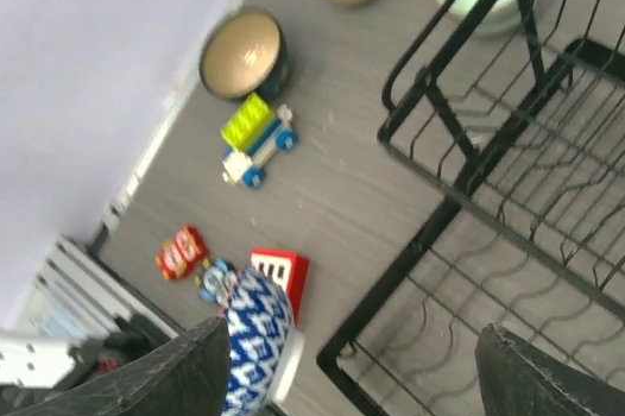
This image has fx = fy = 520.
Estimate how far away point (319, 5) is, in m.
0.694
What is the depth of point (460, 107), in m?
0.585
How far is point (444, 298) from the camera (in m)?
0.541
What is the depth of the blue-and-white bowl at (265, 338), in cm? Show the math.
Physical size ≈ 8.4 cm
Edges: (260, 409), (263, 274)
Size in the image = √((263 - 260)² + (409 - 274)²) = 135 px
Distance = focal length × physical size / size in the image = 520 × 8.4 / 135 = 32.4 cm
